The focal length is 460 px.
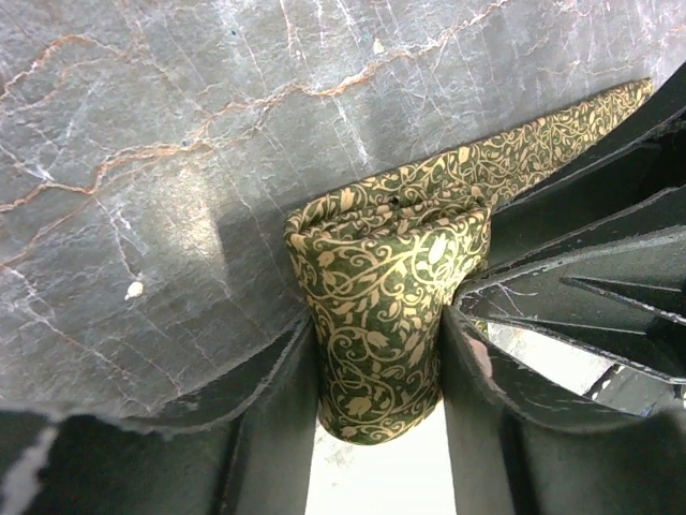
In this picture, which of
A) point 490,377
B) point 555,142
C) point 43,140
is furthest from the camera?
point 555,142

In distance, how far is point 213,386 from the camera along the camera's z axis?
0.087 metres

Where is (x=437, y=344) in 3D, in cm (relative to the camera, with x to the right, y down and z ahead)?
(2.7, 2.5, 12.8)

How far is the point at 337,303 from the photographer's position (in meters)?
0.113

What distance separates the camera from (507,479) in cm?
5.9

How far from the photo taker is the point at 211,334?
5.33 inches

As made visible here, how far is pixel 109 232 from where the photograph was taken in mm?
117

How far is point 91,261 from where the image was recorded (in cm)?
11.6

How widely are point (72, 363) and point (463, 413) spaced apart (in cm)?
9.2

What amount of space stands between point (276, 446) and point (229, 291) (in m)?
0.067

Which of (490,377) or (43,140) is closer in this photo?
(490,377)

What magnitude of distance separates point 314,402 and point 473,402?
53 mm

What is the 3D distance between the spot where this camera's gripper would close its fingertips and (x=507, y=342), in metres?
0.105

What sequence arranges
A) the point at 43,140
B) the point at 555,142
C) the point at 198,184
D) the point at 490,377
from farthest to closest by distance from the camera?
the point at 555,142 > the point at 198,184 > the point at 43,140 > the point at 490,377

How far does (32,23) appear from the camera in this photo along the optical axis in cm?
10.3

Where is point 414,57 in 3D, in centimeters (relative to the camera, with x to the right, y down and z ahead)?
(2.6, -7.2, 16.4)

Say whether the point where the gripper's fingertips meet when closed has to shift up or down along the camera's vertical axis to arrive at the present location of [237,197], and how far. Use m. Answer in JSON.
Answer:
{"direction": "up", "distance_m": 0.036}

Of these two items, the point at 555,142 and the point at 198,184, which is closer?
the point at 198,184

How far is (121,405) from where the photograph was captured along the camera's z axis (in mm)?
124

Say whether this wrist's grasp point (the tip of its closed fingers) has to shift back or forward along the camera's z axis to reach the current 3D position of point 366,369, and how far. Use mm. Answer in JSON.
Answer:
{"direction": "back", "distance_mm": 31}

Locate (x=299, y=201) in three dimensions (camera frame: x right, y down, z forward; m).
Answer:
(-0.013, -0.017, 0.146)

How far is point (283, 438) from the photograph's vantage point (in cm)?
8.2

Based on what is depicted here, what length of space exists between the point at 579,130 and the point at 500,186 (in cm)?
7.6

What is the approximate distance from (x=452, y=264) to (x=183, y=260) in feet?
0.237

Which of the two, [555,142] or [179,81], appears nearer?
[179,81]

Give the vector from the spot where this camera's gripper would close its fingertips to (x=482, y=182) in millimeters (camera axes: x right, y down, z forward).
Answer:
(45, -49, 34)

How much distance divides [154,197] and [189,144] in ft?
0.054
